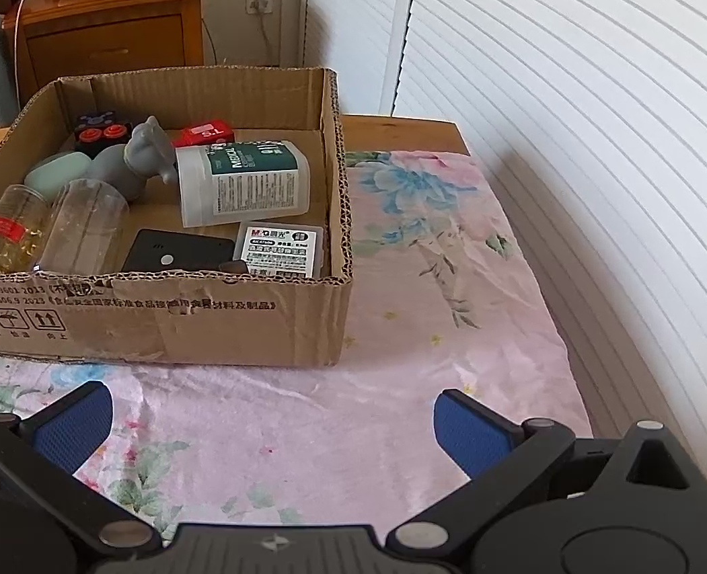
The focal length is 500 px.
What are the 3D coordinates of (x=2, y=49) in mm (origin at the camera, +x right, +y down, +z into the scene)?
(-780, -550, 843)

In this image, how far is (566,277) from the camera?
498mm

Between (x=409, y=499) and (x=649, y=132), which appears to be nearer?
(x=409, y=499)

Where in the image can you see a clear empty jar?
(84, 225)

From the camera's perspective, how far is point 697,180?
31.7 centimetres

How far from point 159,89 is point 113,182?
0.418 ft

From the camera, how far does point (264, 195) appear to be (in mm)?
305

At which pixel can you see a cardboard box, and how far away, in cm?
[158,317], 23.6 cm

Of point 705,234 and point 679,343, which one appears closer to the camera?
point 705,234

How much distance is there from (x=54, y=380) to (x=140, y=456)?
0.07 meters

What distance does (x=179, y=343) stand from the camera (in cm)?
25.4

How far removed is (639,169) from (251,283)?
0.35 m

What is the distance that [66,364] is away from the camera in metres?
0.27

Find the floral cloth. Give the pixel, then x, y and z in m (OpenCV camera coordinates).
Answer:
(427, 282), at (0.051, -0.003, 0.342)

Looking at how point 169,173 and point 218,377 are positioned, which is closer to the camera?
point 218,377

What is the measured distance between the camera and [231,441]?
0.25 metres

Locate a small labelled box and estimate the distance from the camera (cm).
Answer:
(282,249), 30.8 cm

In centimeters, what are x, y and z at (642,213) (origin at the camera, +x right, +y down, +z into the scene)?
(25.4, -6.1, 38.2)

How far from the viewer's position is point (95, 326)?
24.1 cm

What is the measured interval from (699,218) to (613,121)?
0.398 ft

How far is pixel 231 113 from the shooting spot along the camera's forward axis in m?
0.41

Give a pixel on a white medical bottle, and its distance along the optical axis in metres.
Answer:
(245, 181), 0.296 metres
